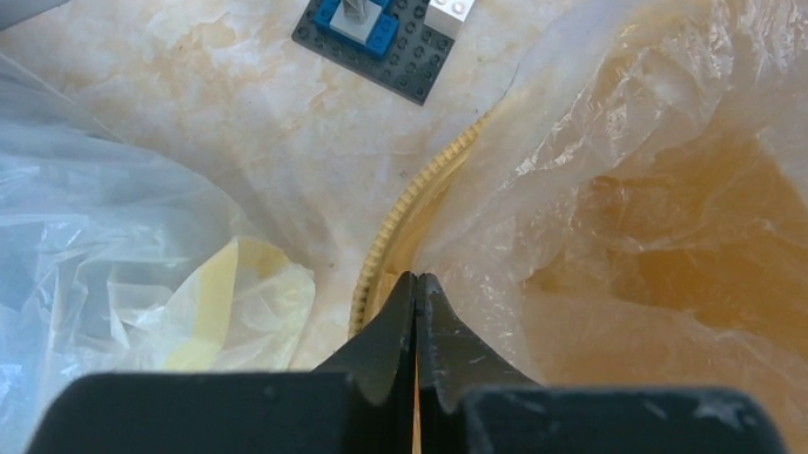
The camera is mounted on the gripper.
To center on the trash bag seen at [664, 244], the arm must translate right.
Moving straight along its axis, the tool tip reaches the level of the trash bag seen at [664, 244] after 10.1 cm.
